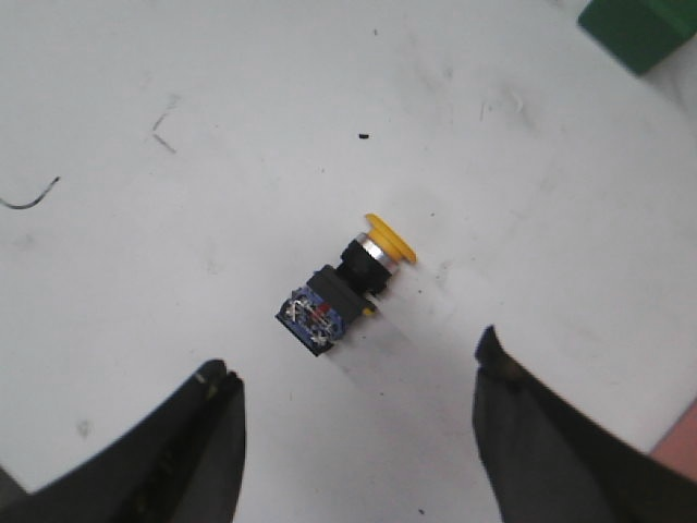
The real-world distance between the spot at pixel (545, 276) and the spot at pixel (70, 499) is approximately 285 millimetres.
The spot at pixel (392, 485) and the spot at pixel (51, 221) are 247 millimetres apart.
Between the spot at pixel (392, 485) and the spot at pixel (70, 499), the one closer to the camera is the spot at pixel (70, 499).
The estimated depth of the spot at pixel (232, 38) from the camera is 317 millimetres.
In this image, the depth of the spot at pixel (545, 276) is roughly 309 millimetres.
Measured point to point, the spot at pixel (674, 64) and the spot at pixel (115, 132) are 326 millimetres apart.
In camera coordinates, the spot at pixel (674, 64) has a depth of 311 millimetres.
